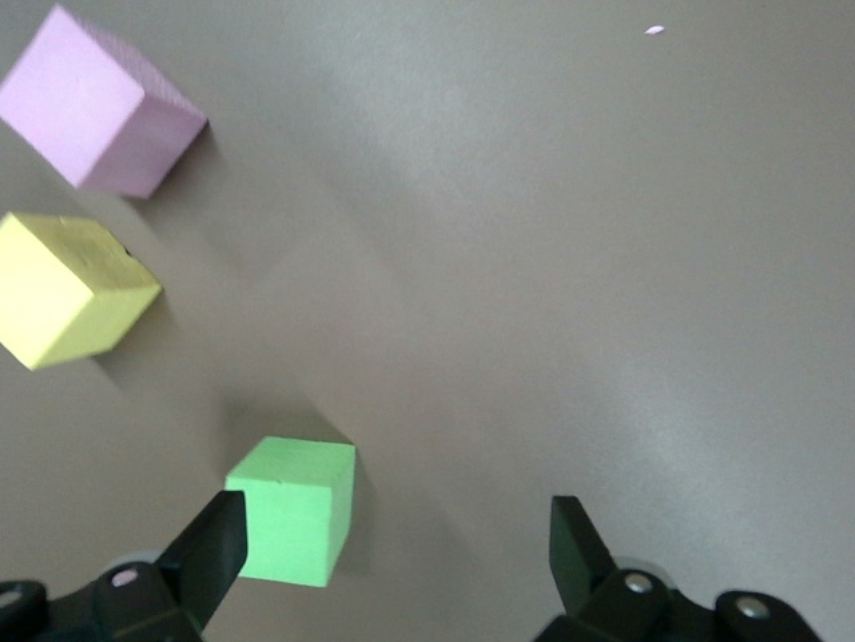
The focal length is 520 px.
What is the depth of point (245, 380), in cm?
33.5
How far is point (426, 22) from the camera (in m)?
0.294
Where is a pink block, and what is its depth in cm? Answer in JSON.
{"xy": [84, 99], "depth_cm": 25.9}
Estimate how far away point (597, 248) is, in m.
0.305
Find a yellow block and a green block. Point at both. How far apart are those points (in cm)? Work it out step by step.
Yellow block: pixel (75, 293), depth ≈ 27.1 cm
Green block: pixel (295, 482), depth ≈ 28.1 cm
Difference across the image ≈ 15.3 cm
Depth difference = 28.1 − 27.1 = 1.0 cm
Total distance = √(difference across the image² + depth difference²) = √(15.3² + 1.0²) = 15.3 cm
